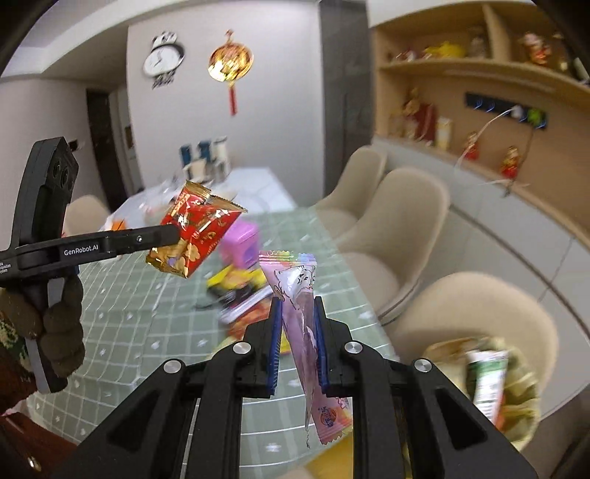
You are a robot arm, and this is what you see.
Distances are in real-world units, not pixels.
direct distance pixel (244, 148)–pixel (475, 210):
187 cm
pixel (111, 205) z distance from camera:
294 cm
estimated 3D distance, pixel (356, 182) to pixel (260, 139):
110 cm
distance from camera to pixel (260, 139):
192 cm
d(pixel (202, 66), pixel (111, 205)):
297 cm
